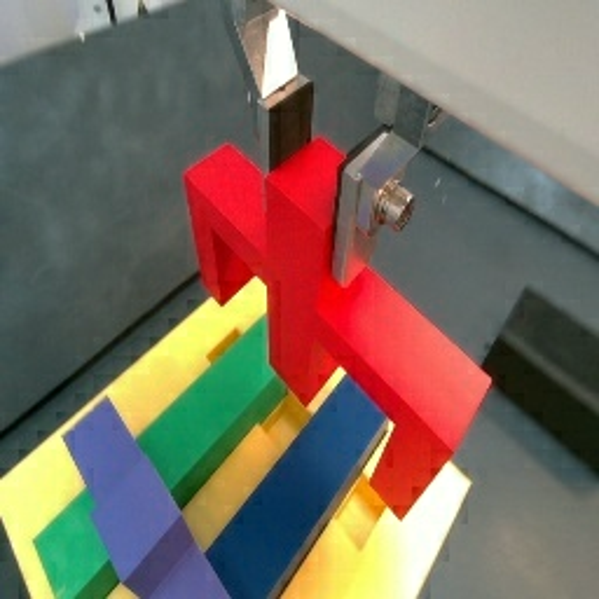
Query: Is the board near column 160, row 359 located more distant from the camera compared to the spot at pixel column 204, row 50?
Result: no
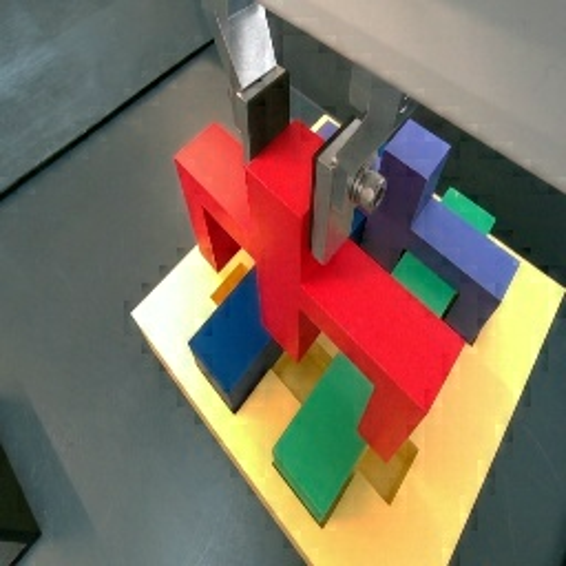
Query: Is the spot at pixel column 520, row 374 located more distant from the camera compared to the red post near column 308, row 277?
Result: yes
